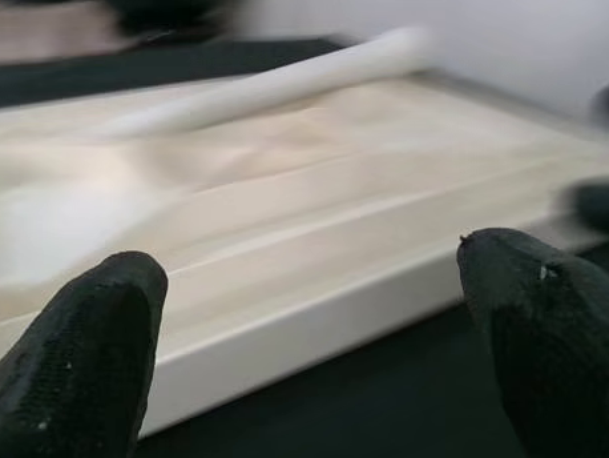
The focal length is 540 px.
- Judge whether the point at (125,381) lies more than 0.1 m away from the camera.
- No.
